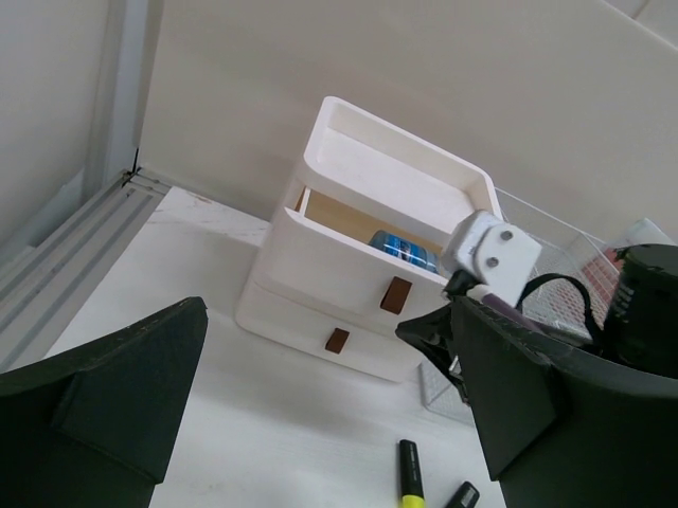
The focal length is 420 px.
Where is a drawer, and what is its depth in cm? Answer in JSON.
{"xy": [267, 314], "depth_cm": 53.9}
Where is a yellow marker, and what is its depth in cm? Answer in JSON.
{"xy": [410, 473], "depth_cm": 48.7}
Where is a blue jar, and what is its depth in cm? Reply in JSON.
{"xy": [387, 242], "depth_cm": 43.0}
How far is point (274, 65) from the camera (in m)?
0.65
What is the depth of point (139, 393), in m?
0.10
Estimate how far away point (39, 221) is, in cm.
66.6
